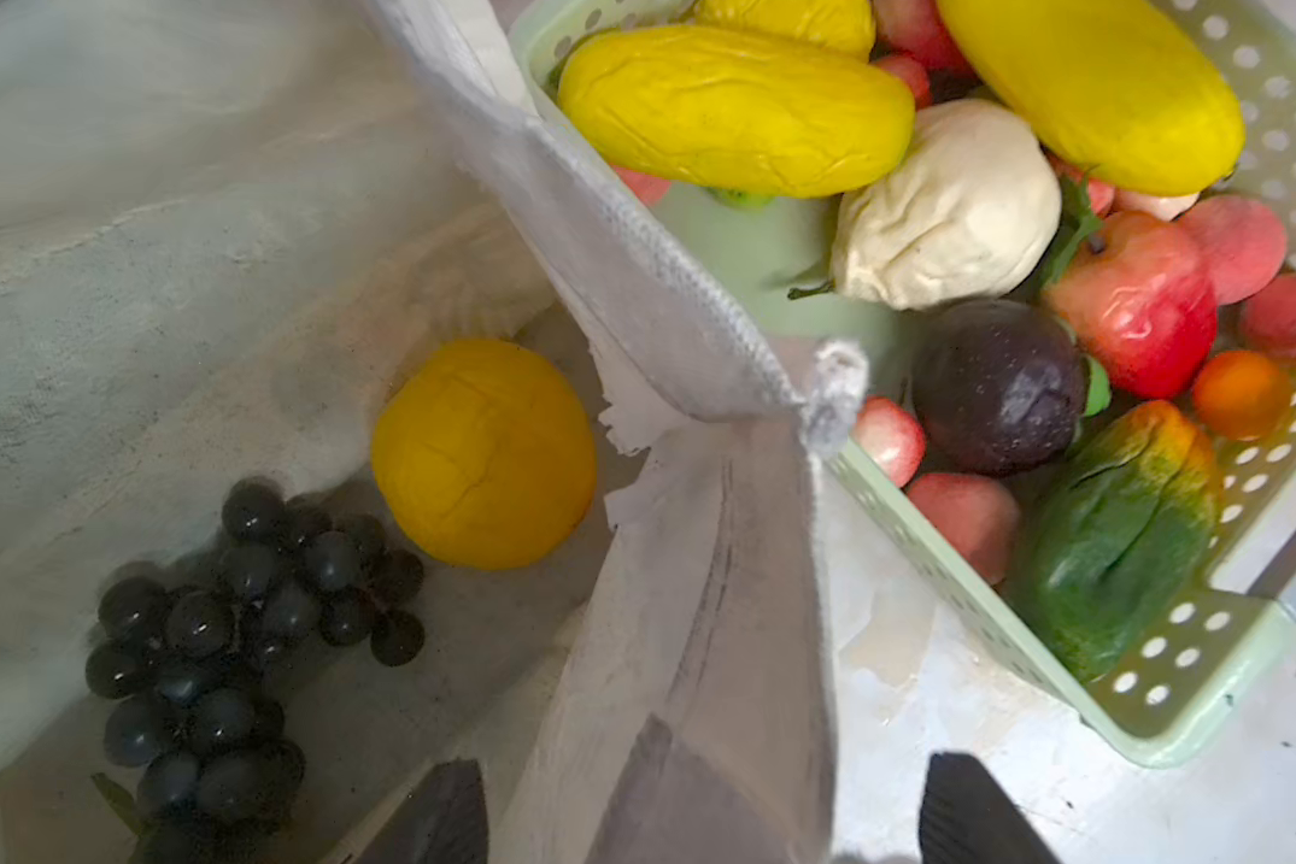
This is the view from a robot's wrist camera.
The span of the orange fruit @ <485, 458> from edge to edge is 6.9 centimetres.
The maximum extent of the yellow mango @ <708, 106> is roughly 12.0 centimetres.
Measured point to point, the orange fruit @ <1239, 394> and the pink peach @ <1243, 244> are 5.4 centimetres apart.
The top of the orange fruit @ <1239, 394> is 3.5 centimetres above the floor.
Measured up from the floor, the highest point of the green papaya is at 8.1 centimetres.
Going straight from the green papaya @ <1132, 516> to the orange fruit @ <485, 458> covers 20.7 centimetres.
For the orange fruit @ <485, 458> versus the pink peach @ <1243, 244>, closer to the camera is the orange fruit.
